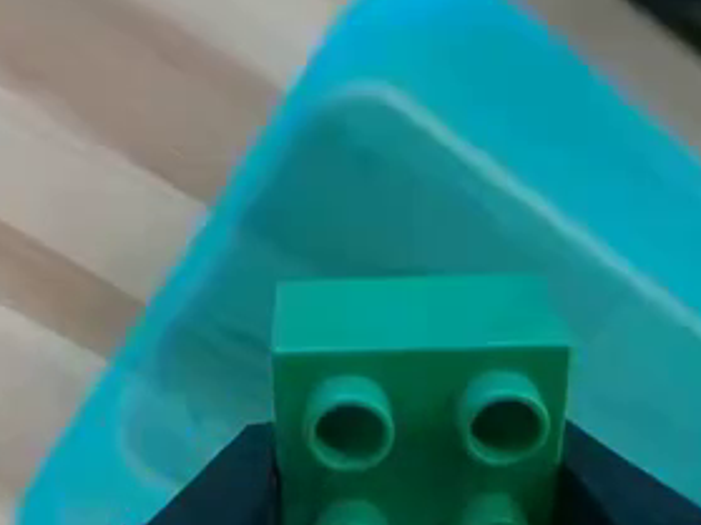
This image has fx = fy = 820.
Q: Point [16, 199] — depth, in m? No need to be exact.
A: 0.19
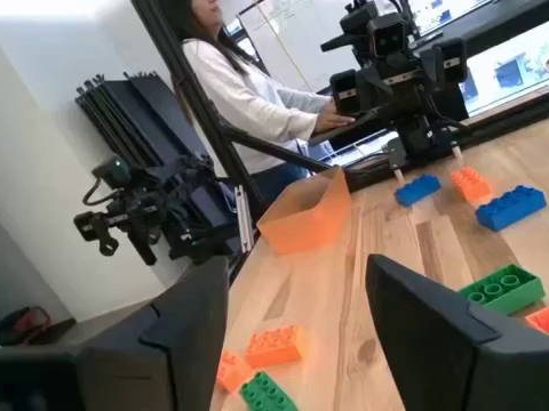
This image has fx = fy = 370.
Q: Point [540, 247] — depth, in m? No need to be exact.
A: 0.37
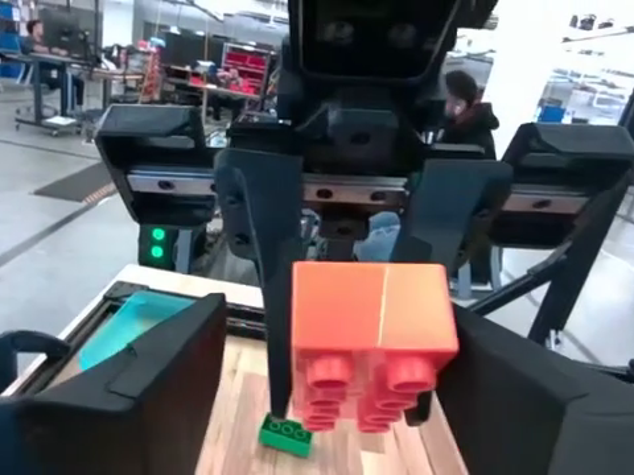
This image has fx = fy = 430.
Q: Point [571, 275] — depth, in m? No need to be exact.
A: 0.69
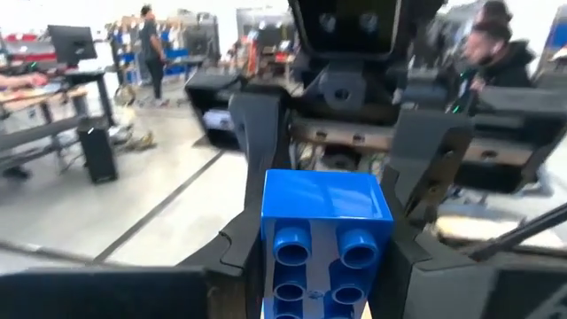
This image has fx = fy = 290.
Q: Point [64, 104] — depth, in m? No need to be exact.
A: 3.25
